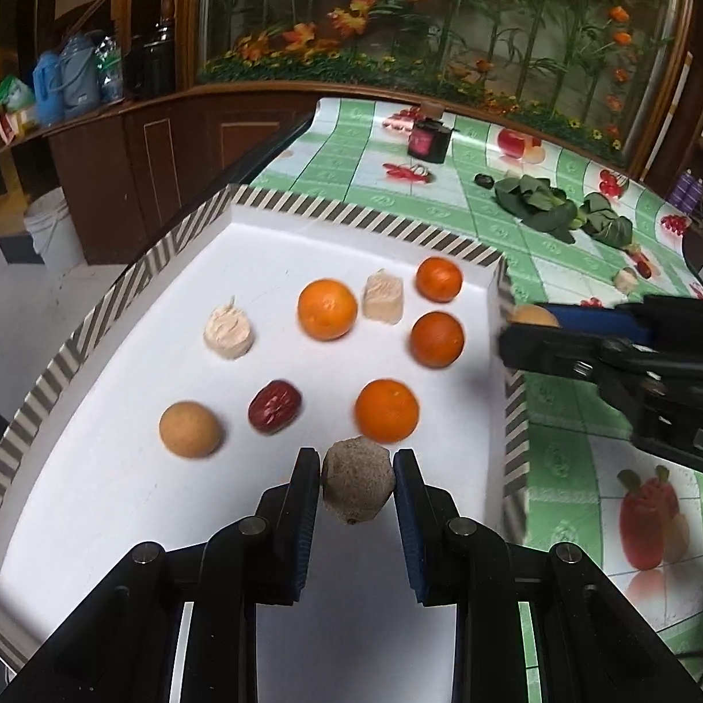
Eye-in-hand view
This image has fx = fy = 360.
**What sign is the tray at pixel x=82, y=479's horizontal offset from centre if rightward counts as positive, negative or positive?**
Negative.

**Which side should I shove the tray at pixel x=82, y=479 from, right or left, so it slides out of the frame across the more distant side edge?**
Left.

